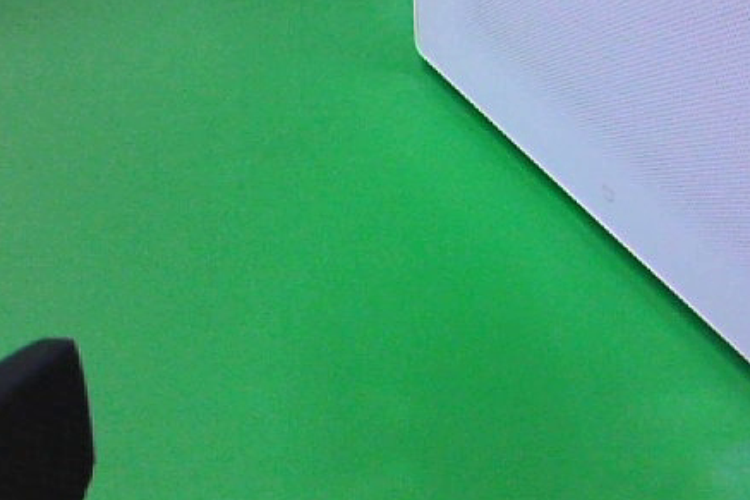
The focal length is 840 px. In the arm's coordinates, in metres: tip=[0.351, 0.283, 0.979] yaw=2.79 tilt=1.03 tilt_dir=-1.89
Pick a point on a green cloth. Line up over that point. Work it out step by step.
Green cloth: pixel (397, 397)
Where the gripper would land: below the image
Offset right in the image ≈ -0.025 m
Offset up in the image ≈ 0.111 m
Image right, in the arm's axes = (cos(yaw), sin(yaw)) = (cos(2.79), sin(2.79)) = (-0.939, 0.344)
Image up, in the arm's axes = (-sin(yaw), cos(yaw)) = (-0.344, -0.939)
Move = offset right · image right + offset up · image up = -0.025 · (-0.939, 0.344) + 0.111 · (-0.344, -0.939) = (-0.015, -0.113) m
New position = tip + move = (0.351, 0.283) + (-0.015, -0.113) = (0.336, 0.170) m
Length of the move = √((-0.015)² + (-0.113)²) = 0.114 m
Lined up before the move (within 0.02 m)? 0.114 ≥ 0.02, so no
